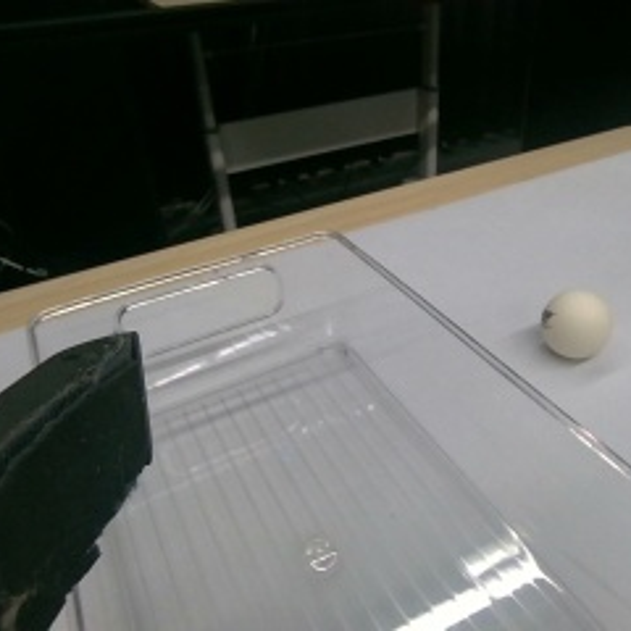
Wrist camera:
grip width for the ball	4.0 cm
